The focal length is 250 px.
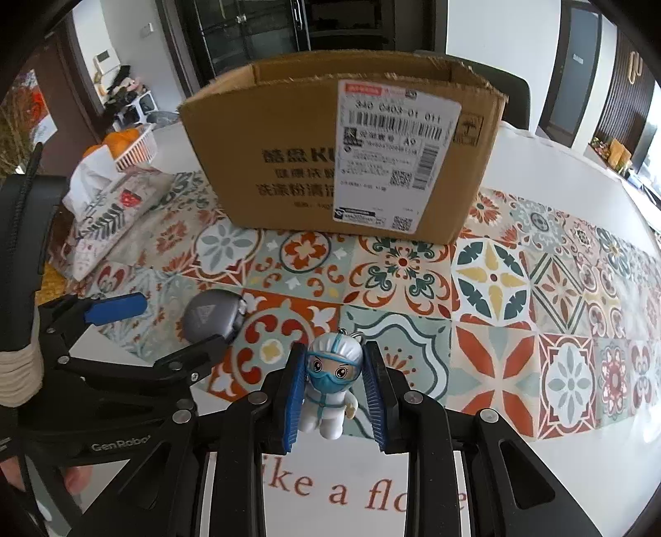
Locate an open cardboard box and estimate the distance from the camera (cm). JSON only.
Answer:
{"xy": [343, 153], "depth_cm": 16.4}

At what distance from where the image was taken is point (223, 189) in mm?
215

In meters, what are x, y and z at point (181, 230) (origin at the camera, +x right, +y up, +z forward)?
(-0.198, 0.070, 0.282)

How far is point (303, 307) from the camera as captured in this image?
21.3 centimetres

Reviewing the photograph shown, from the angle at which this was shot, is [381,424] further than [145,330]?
No

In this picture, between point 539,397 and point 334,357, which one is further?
point 539,397

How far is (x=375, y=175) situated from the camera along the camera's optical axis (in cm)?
17.6

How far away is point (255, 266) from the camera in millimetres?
239

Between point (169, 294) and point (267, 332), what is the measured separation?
12.9cm

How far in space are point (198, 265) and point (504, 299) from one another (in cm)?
31.1

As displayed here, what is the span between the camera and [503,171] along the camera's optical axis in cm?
29.6

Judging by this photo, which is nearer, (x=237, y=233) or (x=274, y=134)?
(x=274, y=134)

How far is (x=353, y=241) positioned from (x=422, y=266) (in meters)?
0.070

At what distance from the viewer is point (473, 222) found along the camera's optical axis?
24.7cm

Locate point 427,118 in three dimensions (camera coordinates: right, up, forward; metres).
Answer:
(0.058, 0.103, 0.127)

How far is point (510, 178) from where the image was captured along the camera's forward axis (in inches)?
11.32

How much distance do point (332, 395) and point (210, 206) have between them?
0.971 ft

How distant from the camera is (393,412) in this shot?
0.070m

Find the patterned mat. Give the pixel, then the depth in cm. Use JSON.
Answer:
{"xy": [496, 289], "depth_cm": 20.4}
